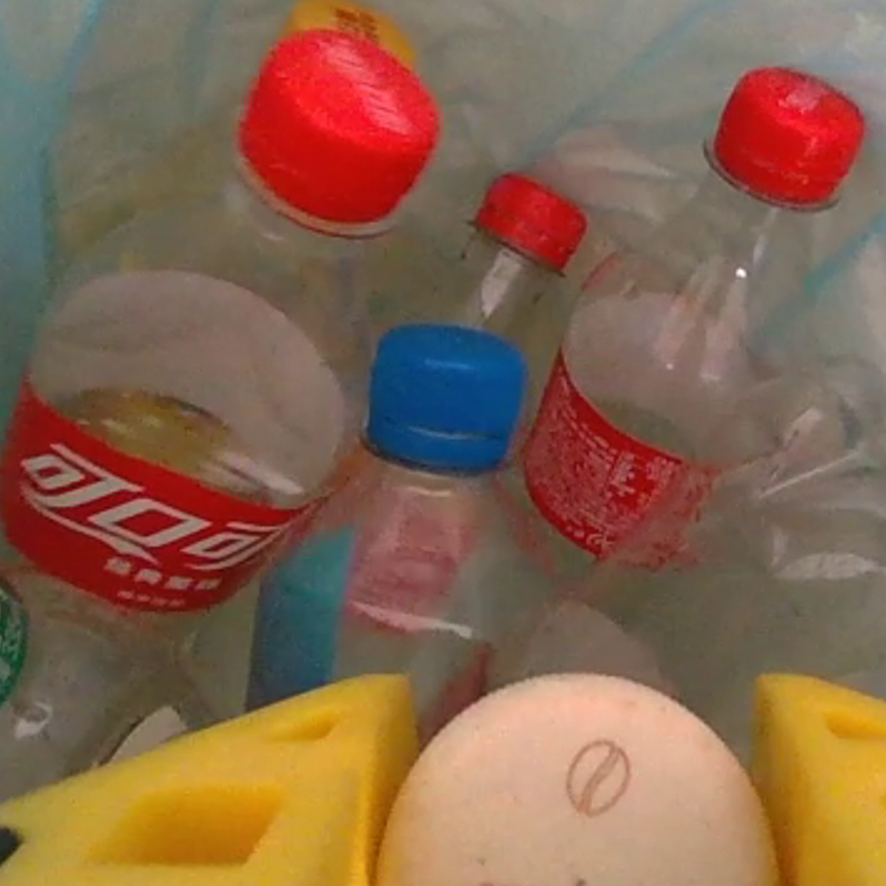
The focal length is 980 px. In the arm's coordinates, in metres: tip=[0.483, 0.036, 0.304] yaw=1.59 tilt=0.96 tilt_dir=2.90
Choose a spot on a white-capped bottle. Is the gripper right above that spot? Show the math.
White-capped bottle: pixel (580, 834)
Spot straight below the gripper: (583, 730)
Gap right in the image ~ -0.008 m
Gap up in the image ~ -0.009 m
Image right, in the arm's axes = (cos(yaw), sin(yaw)) = (cos(1.59), sin(1.59)) = (-0.019, 1.000)
Image up, in the arm's axes = (-sin(yaw), cos(yaw)) = (-1.000, -0.019)
Move = gap right * image right + gap up * image up = -0.008 * (-0.019, 1.000) + (-0.009) * (-1.000, -0.019) = (0.009, -0.008) m
Goal = tip + move = (0.483, 0.036) + (0.009, -0.008) = (0.492, 0.028) m
Distance to move = sqrt(0.009**2 + (-0.008)**2) = 0.012 m
Lined up (within 0.02 m)? 0.012 < 0.02, so yes
